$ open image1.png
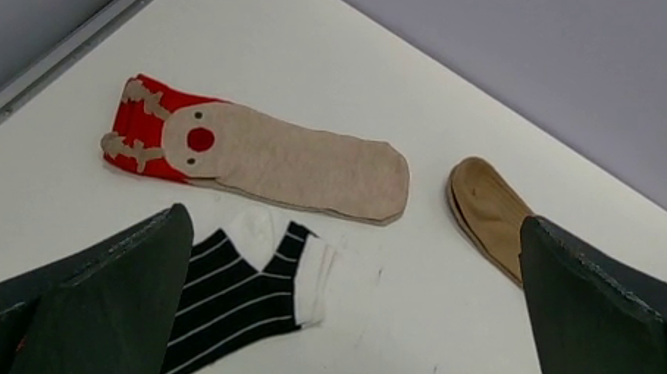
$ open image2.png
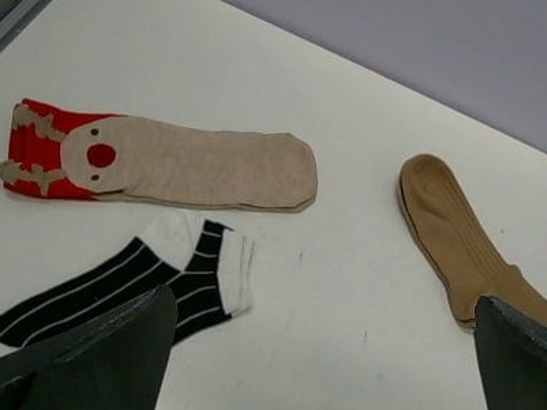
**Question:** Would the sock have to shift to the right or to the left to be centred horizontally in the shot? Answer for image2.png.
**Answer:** Right.

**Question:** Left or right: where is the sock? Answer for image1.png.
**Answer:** Left.

